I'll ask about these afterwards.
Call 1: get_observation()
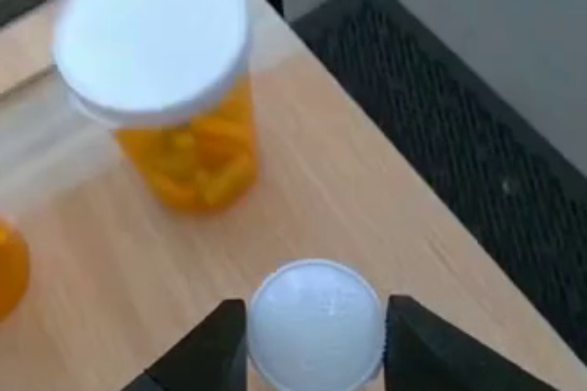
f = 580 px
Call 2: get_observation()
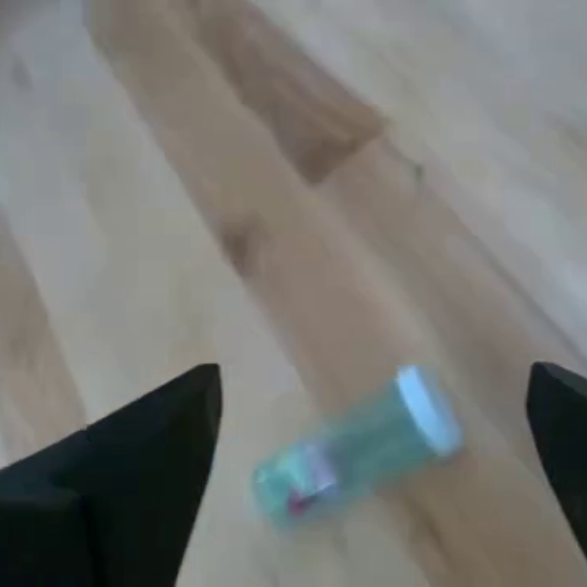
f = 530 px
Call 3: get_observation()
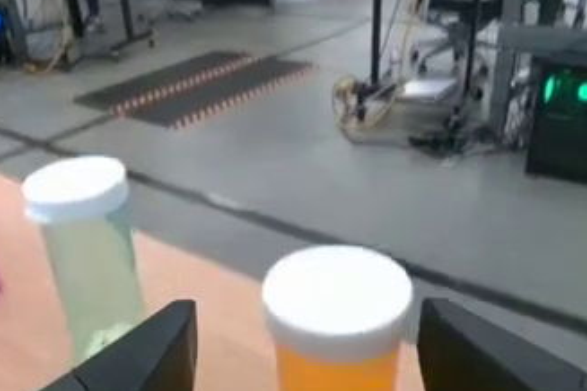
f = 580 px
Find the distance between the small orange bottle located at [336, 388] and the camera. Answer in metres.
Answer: 0.105m
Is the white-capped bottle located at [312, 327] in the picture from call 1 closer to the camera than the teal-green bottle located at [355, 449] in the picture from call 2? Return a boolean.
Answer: true
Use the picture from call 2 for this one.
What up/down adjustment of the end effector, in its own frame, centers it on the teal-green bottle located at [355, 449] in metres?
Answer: 0.043m down
